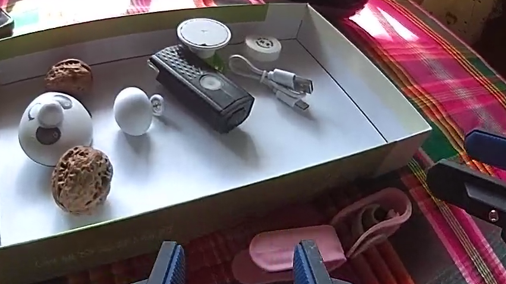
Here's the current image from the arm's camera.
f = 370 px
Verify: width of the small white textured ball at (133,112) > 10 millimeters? Yep
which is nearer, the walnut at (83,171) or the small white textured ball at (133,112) The walnut
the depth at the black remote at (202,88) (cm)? 19.9 centimeters
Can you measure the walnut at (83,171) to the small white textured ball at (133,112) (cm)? 5.0 centimeters
